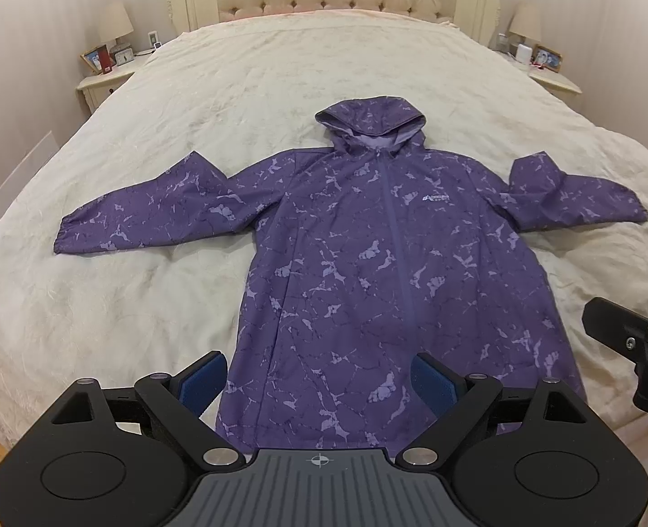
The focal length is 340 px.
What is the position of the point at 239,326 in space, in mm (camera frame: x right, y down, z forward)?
(-98, 72, 377)

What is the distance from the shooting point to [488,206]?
1.701ft

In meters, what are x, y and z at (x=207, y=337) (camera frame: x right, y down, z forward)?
(-0.142, 0.089, 0.385)

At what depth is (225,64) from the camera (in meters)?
0.994

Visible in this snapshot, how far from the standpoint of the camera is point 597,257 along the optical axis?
43.6 centimetres

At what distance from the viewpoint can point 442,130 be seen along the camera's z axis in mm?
708

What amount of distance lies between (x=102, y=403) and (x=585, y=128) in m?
1.091

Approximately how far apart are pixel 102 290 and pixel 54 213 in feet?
0.848

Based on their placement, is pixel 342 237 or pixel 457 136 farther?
pixel 457 136

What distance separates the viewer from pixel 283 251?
0.452 meters

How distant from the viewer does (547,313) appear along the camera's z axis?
38.8 cm

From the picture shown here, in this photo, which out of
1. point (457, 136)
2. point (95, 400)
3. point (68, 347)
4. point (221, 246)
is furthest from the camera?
point (457, 136)

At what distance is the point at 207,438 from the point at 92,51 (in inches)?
80.76

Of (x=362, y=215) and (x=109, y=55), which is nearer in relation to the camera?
(x=362, y=215)

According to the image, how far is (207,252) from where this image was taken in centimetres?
46.6

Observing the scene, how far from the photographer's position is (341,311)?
1.306 ft

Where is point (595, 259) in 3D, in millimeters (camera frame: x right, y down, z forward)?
(466, -14, 439)

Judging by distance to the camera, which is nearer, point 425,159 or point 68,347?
point 68,347

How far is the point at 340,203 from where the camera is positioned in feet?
1.753

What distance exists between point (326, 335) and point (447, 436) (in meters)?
0.311

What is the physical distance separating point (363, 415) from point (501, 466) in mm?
297

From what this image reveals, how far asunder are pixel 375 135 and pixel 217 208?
1.250ft

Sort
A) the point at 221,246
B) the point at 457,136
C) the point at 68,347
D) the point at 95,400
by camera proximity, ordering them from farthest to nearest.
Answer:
the point at 457,136 > the point at 221,246 > the point at 68,347 > the point at 95,400
